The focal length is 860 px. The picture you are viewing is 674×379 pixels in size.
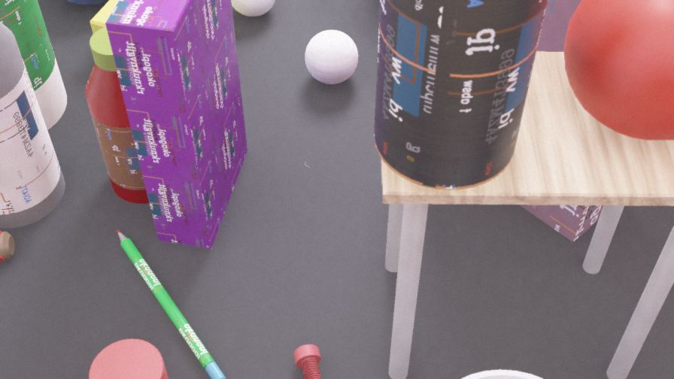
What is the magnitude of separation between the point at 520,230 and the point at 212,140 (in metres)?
0.221

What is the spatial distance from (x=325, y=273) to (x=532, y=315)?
0.451 feet

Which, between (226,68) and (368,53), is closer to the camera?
(226,68)

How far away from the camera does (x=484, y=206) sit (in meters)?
0.614

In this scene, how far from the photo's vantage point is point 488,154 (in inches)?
14.61

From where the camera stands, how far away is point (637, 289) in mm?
566

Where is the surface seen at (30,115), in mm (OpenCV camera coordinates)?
(-198, -48, 556)

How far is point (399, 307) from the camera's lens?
465 millimetres

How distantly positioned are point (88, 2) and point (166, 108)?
30.8 cm

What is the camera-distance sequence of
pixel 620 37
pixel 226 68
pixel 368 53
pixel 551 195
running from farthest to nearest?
pixel 368 53, pixel 226 68, pixel 551 195, pixel 620 37

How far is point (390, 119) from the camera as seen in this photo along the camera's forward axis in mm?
372

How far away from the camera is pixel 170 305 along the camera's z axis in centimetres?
54.9

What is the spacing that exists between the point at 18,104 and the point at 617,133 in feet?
1.177

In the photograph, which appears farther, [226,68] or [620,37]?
[226,68]

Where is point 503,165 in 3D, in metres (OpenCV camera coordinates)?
(0.075, -0.011, 0.386)

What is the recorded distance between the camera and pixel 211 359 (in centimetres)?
52.3

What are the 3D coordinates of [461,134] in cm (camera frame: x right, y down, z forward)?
(5.2, -2.3, 35.8)

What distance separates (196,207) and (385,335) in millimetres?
146

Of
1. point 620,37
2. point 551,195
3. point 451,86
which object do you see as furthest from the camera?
point 551,195

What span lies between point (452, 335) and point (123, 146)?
0.248 meters

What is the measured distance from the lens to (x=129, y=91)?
489 mm

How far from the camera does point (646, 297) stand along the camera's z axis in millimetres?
459

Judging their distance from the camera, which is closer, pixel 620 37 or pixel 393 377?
pixel 620 37
